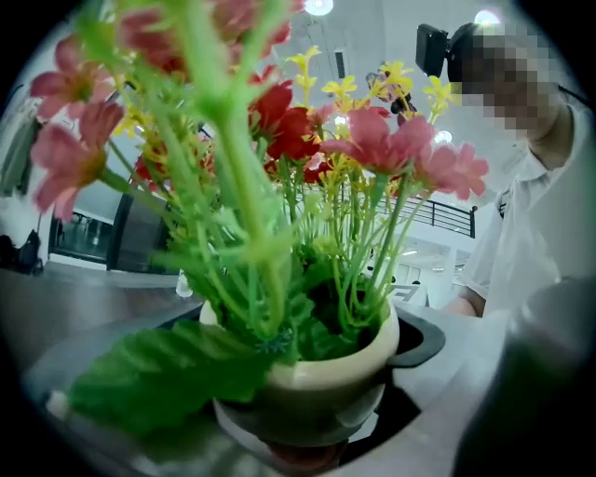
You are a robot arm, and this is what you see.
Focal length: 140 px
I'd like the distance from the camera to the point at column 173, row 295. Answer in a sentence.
The distance between the lens and the point at column 173, row 295 is 45.0 centimetres.
